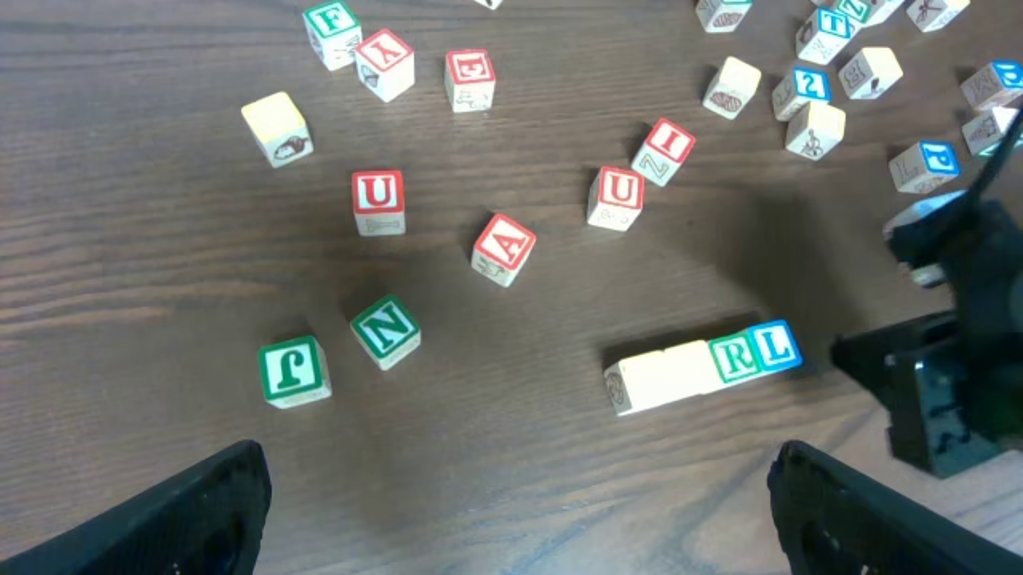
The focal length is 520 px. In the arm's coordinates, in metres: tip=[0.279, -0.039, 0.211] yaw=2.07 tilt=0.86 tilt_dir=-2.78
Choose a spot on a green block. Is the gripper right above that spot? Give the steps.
Green block: pixel (386, 326)
Spot straight below the gripper: (449, 493)
Offset right in the picture ≈ -0.041 m
Offset up in the picture ≈ 0.085 m
Picture right, in the arm's axes = (cos(yaw), sin(yaw)) = (cos(2.07), sin(2.07)) = (-0.479, 0.878)
Picture up, in the arm's axes = (-sin(yaw), cos(yaw)) = (-0.878, -0.479)
Move = offset right × picture right + offset up × picture up = -0.041 × (-0.479, 0.878) + 0.085 × (-0.878, -0.479) = (-0.055, -0.077) m
New position = tip + move = (0.279, -0.039) + (-0.055, -0.077) = (0.224, -0.116) m
Length of the move = √((-0.055)² + (-0.077)²) = 0.095 m
Lined up (within 0.02 m)? 0.095 ≥ 0.02, so no
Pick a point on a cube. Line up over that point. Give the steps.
Cube: pixel (275, 120)
Spot straight below the gripper: (449, 493)
Offset right in the picture ≈ -0.122 m
Offset up in the picture ≈ 0.215 m
Picture right, in the arm's axes = (cos(yaw), sin(yaw)) = (cos(2.07), sin(2.07)) = (-0.479, 0.878)
Picture up, in the arm's axes = (-sin(yaw), cos(yaw)) = (-0.878, -0.479)
Move = offset right × picture right + offset up × picture up = -0.122 × (-0.479, 0.878) + 0.215 × (-0.878, -0.479) = (-0.130, -0.210) m
New position = tip + move = (0.279, -0.039) + (-0.130, -0.210) = (0.149, -0.249) m
Length of the move = √((-0.130)² + (-0.210)²) = 0.247 m
Lined up before moving (within 0.02 m)? 0.247 ≥ 0.02, so no
